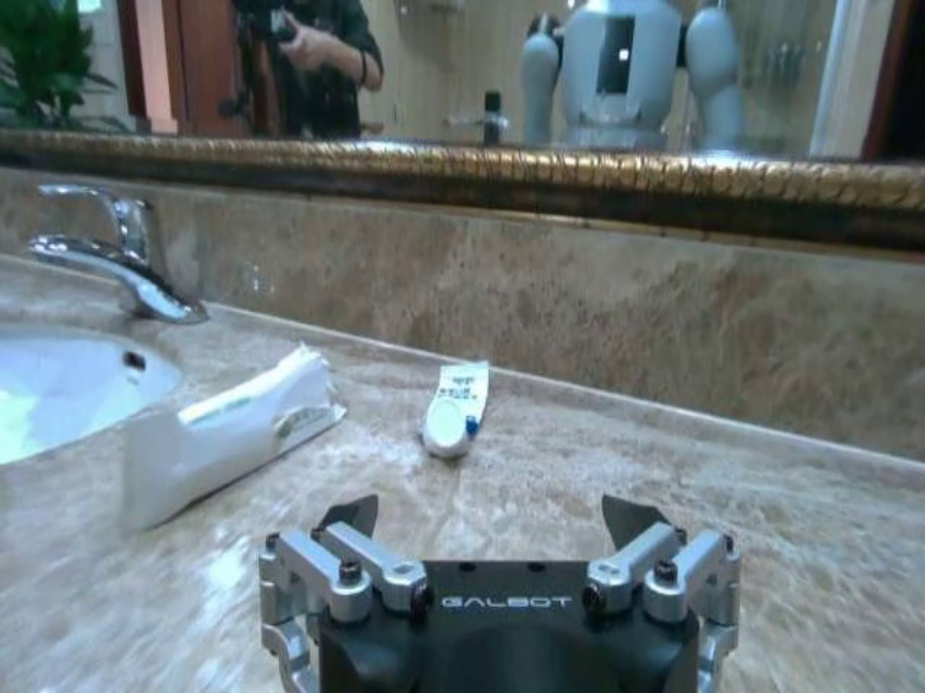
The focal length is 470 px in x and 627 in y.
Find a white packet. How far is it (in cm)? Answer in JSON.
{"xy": [217, 429], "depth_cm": 29.7}
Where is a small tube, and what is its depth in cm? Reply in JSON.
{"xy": [454, 409], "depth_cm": 35.0}
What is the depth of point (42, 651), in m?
0.201
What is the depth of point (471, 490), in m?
0.326
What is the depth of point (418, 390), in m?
0.465
